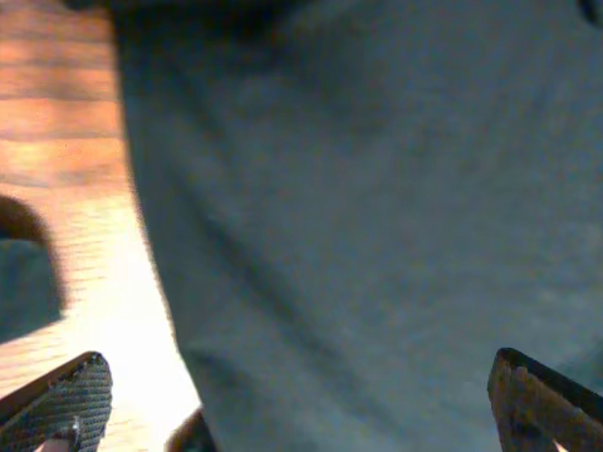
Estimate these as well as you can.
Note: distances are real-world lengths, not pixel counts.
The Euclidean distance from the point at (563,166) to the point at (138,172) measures 235 millimetres.
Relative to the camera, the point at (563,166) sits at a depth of 241 millimetres.
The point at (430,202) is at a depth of 222 millimetres.
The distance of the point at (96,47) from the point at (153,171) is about 55 millimetres.
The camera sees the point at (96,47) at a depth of 165 millimetres.
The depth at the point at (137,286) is 189 millimetres.
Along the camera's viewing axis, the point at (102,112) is 170 millimetres out.
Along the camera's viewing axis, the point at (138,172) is 179 millimetres out.
